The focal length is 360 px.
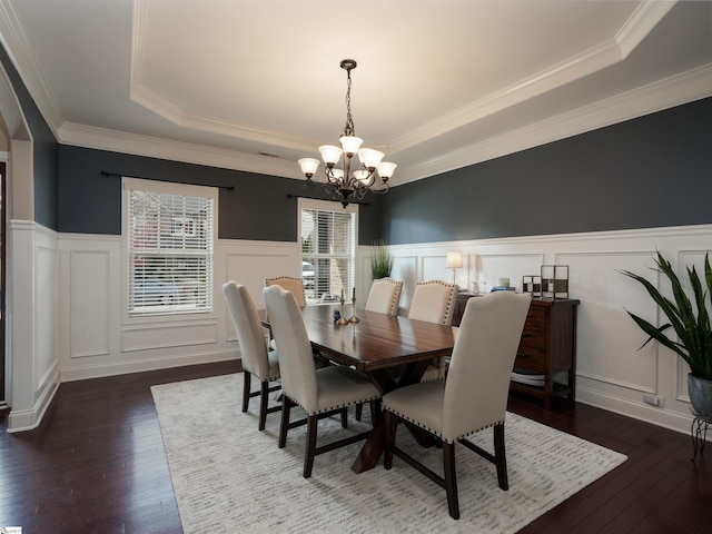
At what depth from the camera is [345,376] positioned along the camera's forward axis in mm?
2424

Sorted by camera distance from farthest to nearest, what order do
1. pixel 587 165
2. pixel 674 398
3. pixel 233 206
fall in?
pixel 233 206 > pixel 587 165 > pixel 674 398

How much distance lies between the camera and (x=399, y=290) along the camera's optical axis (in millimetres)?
3607

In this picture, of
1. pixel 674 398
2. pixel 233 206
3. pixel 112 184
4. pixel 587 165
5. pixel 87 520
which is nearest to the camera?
pixel 87 520

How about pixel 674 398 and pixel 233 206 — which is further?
pixel 233 206

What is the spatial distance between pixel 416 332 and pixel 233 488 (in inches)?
56.8

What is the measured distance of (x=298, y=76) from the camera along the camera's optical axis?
117 inches

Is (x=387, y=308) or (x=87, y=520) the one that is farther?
(x=387, y=308)

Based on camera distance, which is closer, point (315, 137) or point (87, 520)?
point (87, 520)

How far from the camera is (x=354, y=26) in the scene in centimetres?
236

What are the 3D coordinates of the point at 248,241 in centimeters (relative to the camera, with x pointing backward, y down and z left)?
(-481, -33, 142)

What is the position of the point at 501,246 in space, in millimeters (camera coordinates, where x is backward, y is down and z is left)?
(-4055, -229, -1616)

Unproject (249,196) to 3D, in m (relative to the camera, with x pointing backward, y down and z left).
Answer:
(-4.84, -0.94, 1.41)

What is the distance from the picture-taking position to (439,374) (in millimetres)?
2812

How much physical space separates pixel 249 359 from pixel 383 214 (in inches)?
147

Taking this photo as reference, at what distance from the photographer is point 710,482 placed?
2064mm

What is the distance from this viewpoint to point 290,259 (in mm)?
5152

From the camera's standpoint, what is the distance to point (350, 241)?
579cm

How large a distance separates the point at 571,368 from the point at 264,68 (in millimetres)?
3691

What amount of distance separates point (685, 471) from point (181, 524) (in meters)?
2.83

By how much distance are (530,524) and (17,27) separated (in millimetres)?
3964

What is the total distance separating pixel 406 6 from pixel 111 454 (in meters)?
3.33

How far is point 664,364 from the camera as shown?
2834 mm
